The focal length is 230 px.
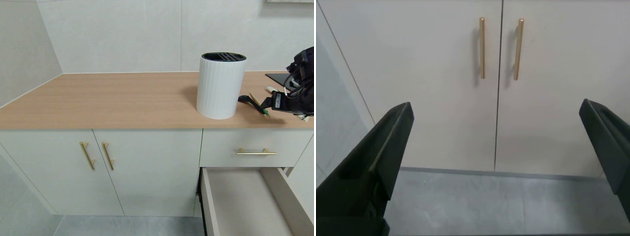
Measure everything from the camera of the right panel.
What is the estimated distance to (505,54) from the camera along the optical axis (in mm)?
529

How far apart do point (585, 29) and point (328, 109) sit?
0.645 meters

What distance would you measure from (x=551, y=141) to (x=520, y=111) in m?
0.177

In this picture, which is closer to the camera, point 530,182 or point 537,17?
point 537,17

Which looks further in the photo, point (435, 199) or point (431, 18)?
point (435, 199)

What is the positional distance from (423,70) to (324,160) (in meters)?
0.347

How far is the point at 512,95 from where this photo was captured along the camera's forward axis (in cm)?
61.2

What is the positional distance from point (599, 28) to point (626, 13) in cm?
5.3

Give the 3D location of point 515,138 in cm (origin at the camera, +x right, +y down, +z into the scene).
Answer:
(13.7, 6.6, 73.4)

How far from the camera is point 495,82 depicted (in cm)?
58.7

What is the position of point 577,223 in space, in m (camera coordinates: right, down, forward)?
(0.393, 0.398, 0.834)

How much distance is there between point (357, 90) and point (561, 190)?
2.748ft

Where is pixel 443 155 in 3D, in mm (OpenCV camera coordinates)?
(-110, 137, 829)

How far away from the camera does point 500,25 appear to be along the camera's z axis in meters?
0.481

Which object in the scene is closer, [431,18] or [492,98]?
[431,18]

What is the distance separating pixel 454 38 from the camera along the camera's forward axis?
510 millimetres

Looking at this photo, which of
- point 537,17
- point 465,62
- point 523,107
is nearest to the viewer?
point 537,17

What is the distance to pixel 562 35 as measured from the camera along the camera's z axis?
1.590ft

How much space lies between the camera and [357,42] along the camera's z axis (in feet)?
1.760

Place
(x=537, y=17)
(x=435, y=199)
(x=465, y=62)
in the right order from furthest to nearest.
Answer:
(x=435, y=199)
(x=465, y=62)
(x=537, y=17)

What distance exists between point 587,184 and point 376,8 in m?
0.974

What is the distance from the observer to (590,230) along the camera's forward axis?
808mm

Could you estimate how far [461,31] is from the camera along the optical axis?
497 mm
